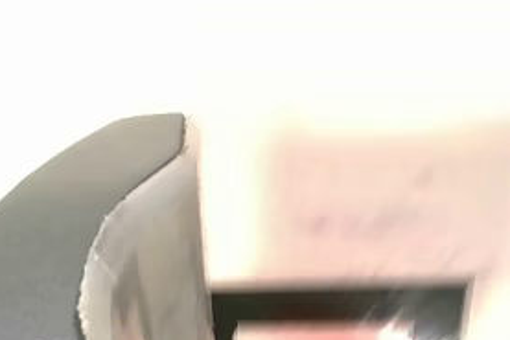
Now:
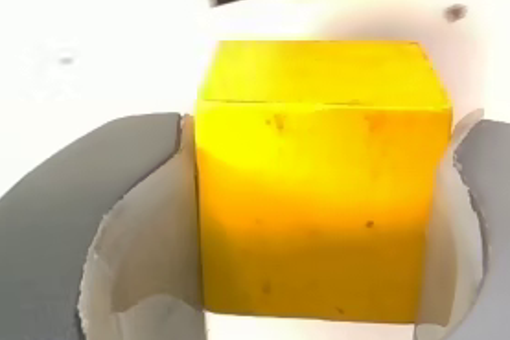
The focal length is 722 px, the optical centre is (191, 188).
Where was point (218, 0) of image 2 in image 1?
out of view
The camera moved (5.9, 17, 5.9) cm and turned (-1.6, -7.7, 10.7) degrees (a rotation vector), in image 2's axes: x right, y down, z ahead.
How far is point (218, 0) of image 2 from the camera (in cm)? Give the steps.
Match in image 1: out of view, so can't triangulate
Estimated depth: about 22.8 cm
